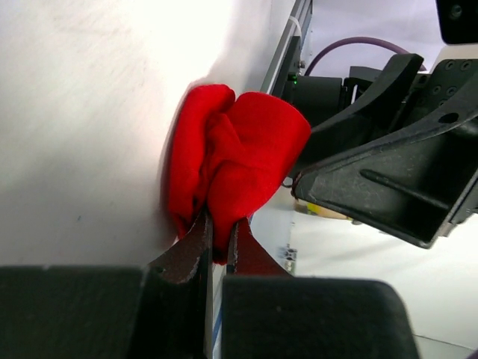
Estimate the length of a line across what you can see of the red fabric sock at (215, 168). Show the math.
Actual size ≈ 7.7 cm
Opposite edges: (177, 227), (264, 93)
Apparent size = √((264 − 177)² + (227 − 93)²) = 160 px
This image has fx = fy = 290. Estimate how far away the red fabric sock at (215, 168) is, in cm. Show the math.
Depth = focal length × actual size / apparent size = 290 × 7.7 / 160 = 14.0 cm
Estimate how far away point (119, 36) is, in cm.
8.9
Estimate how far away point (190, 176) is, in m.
0.13
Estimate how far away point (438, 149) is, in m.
0.15
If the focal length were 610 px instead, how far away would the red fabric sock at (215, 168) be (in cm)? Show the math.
Depth = focal length × actual size / apparent size = 610 × 7.7 / 160 = 29.4 cm
